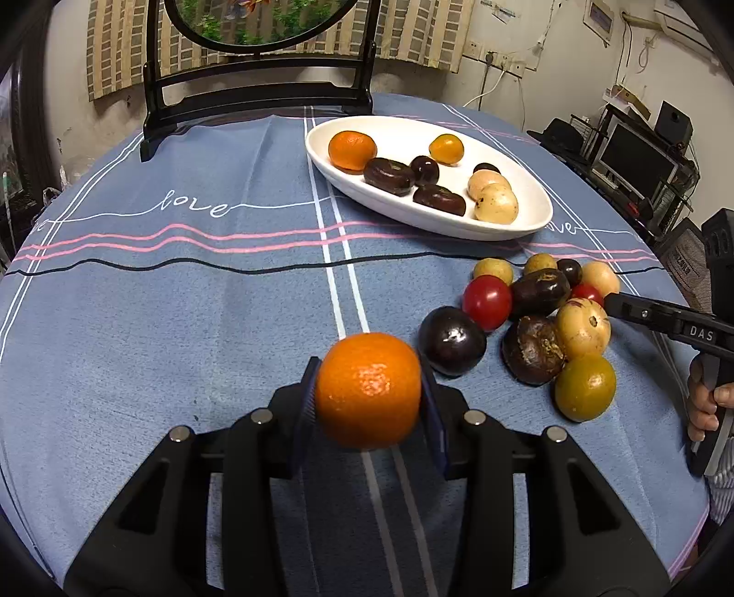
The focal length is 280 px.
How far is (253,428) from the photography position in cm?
6.9

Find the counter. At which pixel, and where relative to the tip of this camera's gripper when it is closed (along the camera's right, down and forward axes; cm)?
(184, 312), offset (-10.3, -2.3, 0.5)

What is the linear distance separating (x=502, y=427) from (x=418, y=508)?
0.057m

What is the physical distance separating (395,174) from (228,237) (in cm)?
13.9

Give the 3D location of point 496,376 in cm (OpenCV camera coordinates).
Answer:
(7.0, 4.6, 13.8)

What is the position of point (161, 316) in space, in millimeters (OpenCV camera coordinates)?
(-118, 14, 130)

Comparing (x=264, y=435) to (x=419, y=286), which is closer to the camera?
(x=264, y=435)

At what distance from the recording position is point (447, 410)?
3.19 inches

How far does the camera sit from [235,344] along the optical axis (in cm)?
13.1

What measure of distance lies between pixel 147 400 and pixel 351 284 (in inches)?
5.23

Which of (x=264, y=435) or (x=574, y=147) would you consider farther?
(x=574, y=147)

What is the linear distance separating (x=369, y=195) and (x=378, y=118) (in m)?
0.211

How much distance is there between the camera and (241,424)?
2.74 inches

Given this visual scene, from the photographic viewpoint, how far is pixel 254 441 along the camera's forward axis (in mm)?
64

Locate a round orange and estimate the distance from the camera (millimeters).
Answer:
(368, 389), 89 millimeters

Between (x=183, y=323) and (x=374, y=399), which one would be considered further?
(x=183, y=323)

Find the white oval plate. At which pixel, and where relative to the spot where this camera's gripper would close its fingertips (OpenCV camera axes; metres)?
(399, 133), offset (0.042, -0.239, 0.194)

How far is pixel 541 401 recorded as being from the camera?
12.8 centimetres

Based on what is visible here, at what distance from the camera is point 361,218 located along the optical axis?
20.7cm

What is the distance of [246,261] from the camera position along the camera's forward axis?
6.63 inches
